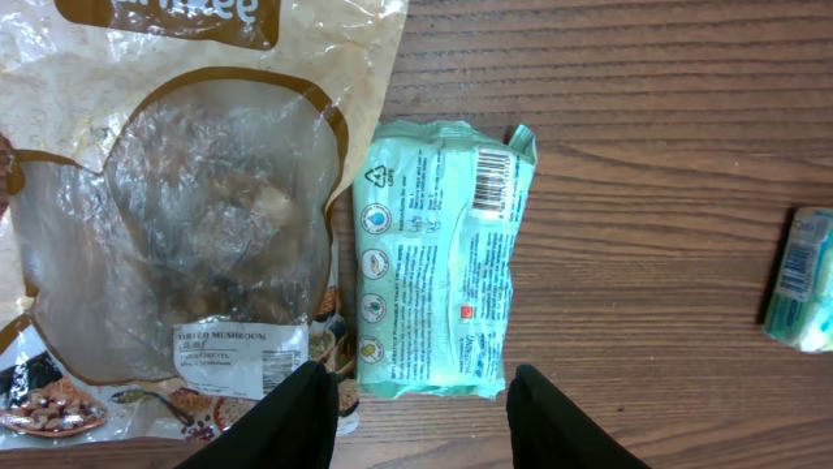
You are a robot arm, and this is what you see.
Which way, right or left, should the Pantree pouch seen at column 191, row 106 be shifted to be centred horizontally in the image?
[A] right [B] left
[A] right
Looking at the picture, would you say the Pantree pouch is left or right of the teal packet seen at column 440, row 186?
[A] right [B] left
[B] left
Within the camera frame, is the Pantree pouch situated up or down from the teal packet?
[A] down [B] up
[B] up
